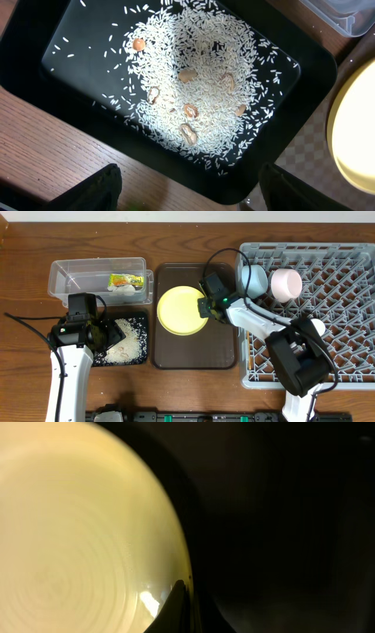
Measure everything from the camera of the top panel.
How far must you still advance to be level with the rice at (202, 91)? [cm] About 12.5 cm
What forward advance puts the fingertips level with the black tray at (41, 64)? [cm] About 12.3 cm
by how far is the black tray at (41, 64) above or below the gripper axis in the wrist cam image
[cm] Up by 2.4 cm
